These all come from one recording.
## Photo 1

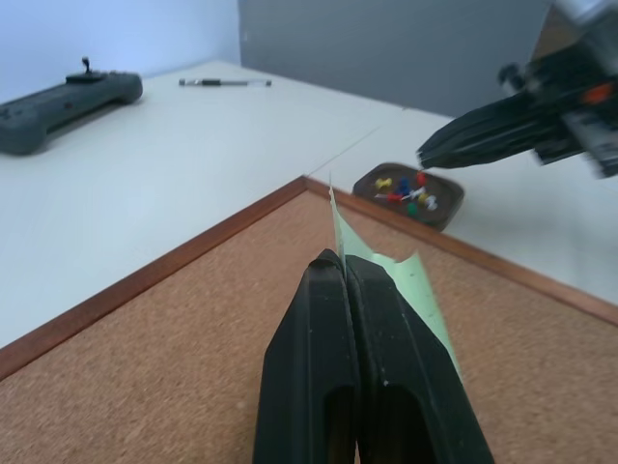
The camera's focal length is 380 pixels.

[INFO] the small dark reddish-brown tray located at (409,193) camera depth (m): 0.349
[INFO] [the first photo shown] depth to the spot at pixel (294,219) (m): 0.311
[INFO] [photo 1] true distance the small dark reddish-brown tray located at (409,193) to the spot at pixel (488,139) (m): 0.115
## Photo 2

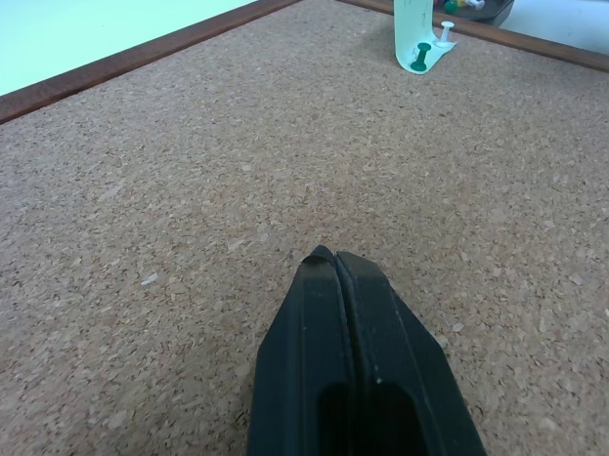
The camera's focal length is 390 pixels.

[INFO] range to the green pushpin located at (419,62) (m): 0.199
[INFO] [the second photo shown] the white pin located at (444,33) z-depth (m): 0.220
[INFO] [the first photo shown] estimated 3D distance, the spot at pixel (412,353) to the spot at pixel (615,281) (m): 0.293
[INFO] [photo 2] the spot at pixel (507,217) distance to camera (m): 0.129
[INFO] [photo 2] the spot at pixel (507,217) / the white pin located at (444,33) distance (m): 0.143
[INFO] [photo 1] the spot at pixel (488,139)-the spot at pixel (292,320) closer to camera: spot at pixel (292,320)
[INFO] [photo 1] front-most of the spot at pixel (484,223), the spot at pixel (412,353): spot at pixel (412,353)
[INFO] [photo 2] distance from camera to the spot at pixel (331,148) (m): 0.152
